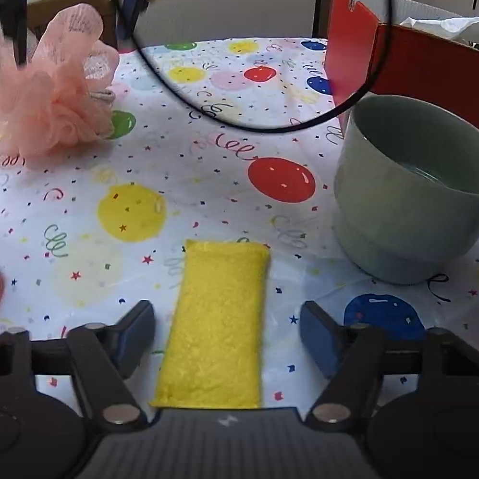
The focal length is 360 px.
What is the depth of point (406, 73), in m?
0.195
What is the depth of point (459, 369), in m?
0.072
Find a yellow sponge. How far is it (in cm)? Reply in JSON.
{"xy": [216, 324], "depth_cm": 15.2}
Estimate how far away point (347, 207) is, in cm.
16.7
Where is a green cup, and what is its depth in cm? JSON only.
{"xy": [418, 189], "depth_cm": 12.7}
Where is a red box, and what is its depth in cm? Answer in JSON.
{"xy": [471, 94], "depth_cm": 19.3}
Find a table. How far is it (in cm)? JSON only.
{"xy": [143, 170], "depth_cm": 24.5}
